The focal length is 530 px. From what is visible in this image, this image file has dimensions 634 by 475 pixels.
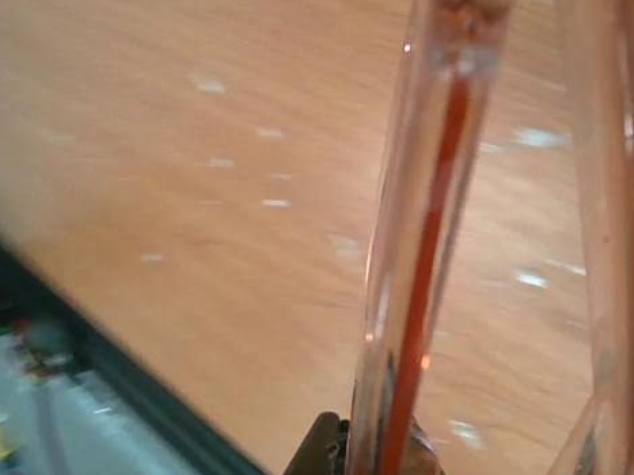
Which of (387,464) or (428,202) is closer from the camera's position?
(387,464)

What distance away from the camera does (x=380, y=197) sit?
6.72 inches

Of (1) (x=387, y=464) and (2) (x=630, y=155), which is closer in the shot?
(1) (x=387, y=464)

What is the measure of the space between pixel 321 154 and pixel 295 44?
0.117 feet

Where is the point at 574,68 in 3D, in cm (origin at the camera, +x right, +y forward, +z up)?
(6.0, 11.9, 3.9)

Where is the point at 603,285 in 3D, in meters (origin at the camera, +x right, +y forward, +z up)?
(0.075, 0.134, -0.013)

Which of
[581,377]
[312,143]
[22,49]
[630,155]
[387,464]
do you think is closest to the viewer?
[387,464]

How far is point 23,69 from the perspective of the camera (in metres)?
0.294

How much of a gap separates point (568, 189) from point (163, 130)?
16.9 centimetres

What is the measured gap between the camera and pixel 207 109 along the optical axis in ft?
0.689

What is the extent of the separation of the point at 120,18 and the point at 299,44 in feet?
0.316

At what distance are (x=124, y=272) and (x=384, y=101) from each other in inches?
8.32

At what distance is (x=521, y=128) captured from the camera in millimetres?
133

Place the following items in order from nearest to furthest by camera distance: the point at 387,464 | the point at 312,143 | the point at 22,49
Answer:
the point at 387,464
the point at 312,143
the point at 22,49

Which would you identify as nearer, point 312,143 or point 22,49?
point 312,143

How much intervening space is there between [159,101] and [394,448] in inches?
7.55

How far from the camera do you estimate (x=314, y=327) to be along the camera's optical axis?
21.9cm

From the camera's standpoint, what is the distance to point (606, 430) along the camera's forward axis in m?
0.149

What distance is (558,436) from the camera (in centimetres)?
16.1

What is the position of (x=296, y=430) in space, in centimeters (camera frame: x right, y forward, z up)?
(-1.0, 26.1, -9.5)

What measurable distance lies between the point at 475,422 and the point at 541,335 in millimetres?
48

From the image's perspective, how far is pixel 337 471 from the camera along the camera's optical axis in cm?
6.9

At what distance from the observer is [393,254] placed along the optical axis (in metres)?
0.176
